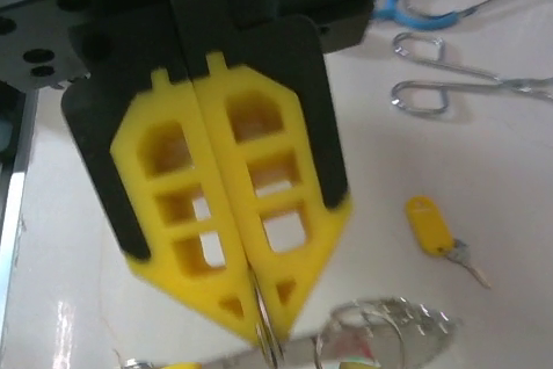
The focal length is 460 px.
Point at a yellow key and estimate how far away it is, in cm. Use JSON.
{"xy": [435, 239], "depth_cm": 30.0}
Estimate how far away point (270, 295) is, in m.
0.103
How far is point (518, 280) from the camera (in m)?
0.293
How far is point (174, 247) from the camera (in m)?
0.099
